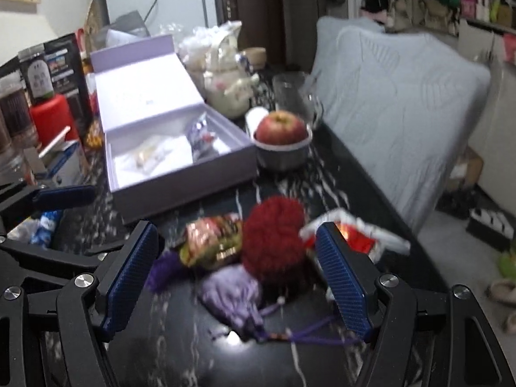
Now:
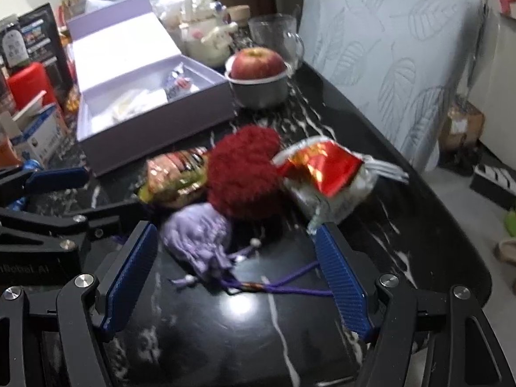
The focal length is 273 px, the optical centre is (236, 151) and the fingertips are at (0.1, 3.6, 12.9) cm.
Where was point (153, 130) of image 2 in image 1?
[181, 186]
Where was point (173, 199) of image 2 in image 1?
[212, 262]
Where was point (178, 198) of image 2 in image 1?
[216, 261]
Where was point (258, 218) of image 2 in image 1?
[285, 280]
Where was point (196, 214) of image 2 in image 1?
[233, 276]
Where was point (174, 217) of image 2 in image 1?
[212, 278]
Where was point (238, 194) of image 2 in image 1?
[271, 264]
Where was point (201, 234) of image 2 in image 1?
[239, 295]
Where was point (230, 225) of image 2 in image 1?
[261, 287]
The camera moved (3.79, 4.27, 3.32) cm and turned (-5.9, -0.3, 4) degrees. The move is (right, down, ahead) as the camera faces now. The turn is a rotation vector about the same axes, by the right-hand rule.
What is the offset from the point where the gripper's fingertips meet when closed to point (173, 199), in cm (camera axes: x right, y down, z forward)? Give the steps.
Same point in image 1: (212, 262)
Lens distortion: small
Corrected for the turn = (212, 262) rotated by (5.9, 0.3, -4) degrees = (221, 232)
Parallax in x = 221 - 173 = 48 px
Pixels from centre = 221 - 236 = -15 px
Depth = (focal length · move right - pixels from centre · move ahead) / parallax = (273 · 3.79 - (-15) · 3.32) / 48 = (1034.67 - (-49.8)) / 48 = 1084.47 / 48 = 22.6 cm
Right of the camera = (x - centre x) · depth / focal length = (173 - 236) · 22.6 / 273 = -5.2 cm
Down from the camera = (y - centre y) · depth / focal length = (199 - 151) · 22.6 / 273 = 4.0 cm
Offset = (right, down, depth) - fingertips = (-5.2, 4.0, 22.6) - (0.1, 3.6, 12.9) = (-5.3, 0.4, 9.7) cm
Would closing now pinch that exact spot? no
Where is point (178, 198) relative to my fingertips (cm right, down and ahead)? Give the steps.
Same point in image 1: (216, 261)
Lens distortion: small
Corrected for the turn = (216, 261) rotated by (5.9, 0.3, -4) degrees = (225, 231)
Parallax in x = 225 - 178 = 47 px
Pixels from centre = 225 - 236 = -11 px
Depth = (focal length · move right - pixels from centre · move ahead) / parallax = (273 · 3.79 - (-11) · 3.32) / 47 = (1034.67 - (-36.52)) / 47 = 1071.19 / 47 = 22.8 cm
Right of the camera ≈ -5.0 cm
Down from the camera ≈ 4.0 cm
Offset = (right, down, depth) - fingertips = (-5.0, 4.0, 22.8) - (0.1, 3.6, 12.9) = (-5.1, 0.4, 9.9) cm
Would closing now pinch that exact spot? no
